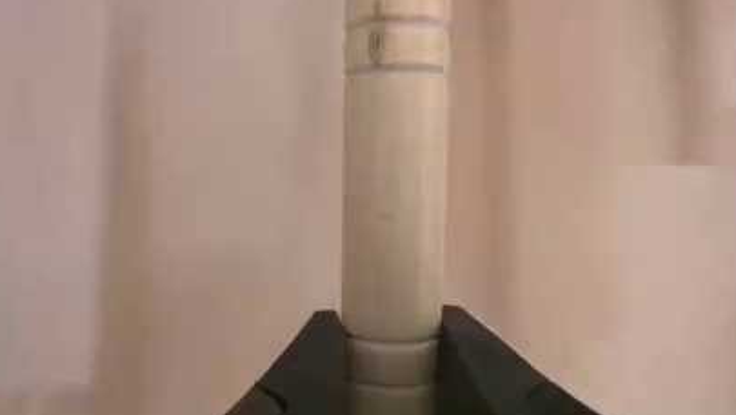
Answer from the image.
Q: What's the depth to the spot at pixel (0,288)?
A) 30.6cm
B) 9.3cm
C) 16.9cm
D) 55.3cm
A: C
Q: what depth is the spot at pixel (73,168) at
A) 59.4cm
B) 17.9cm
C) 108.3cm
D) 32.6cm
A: B
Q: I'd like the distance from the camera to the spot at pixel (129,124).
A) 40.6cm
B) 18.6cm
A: B
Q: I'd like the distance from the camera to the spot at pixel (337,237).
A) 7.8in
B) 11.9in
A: A
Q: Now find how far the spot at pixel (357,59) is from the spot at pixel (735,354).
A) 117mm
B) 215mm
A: B
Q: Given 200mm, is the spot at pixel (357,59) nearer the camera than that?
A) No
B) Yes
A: B
